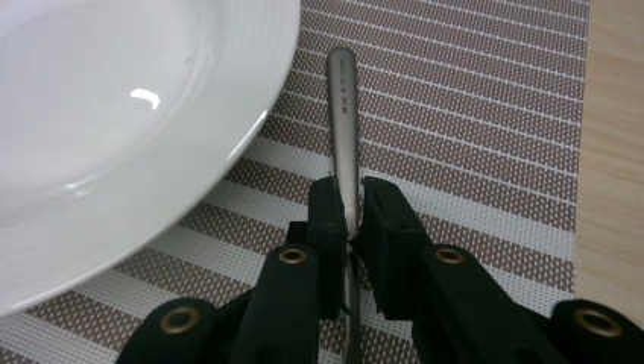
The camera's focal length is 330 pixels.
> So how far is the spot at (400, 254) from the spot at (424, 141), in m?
They're about 0.078 metres apart.
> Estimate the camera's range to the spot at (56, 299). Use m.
Around 0.116 metres.
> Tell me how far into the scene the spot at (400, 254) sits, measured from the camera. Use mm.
Maybe 73 millimetres.
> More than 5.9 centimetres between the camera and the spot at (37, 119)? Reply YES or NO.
YES.
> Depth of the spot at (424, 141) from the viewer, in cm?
Its depth is about 13.9 centimetres.
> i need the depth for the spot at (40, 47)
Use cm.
Close to 14.9 centimetres.
